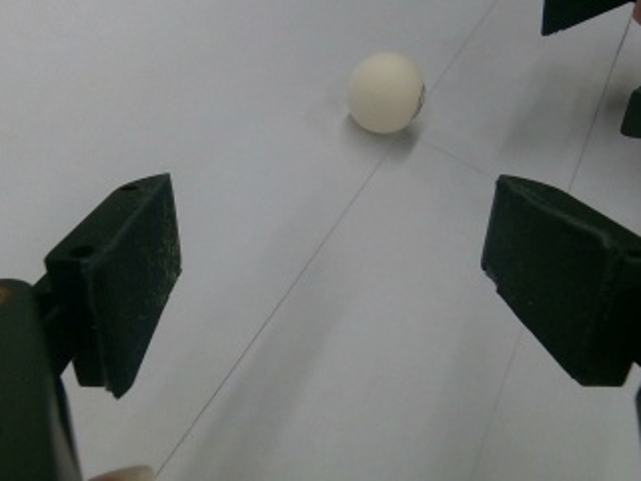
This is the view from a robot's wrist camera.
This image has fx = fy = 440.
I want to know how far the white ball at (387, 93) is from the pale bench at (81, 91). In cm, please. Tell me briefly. Estimated: 16.2 centimetres.
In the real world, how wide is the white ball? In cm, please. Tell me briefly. Around 3.8 centimetres, I'd say.
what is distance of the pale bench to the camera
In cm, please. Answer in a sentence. It's about 23.3 centimetres away.
